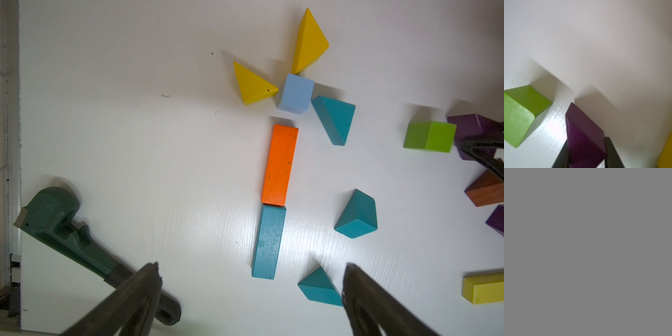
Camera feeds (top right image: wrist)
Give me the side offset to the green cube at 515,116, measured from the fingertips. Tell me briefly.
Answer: About 5.2cm left, I think.
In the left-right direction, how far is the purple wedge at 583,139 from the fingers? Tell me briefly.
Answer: Approximately 0.3cm left.
